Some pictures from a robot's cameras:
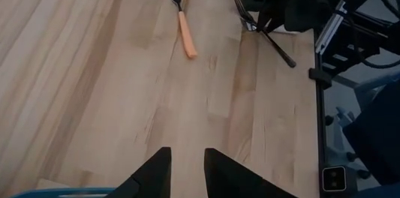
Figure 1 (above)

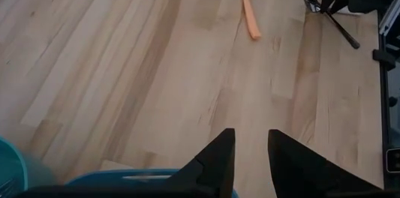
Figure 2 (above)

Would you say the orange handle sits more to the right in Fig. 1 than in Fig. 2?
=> no
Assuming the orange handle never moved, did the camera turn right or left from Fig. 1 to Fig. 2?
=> left
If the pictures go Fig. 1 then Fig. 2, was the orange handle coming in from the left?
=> yes
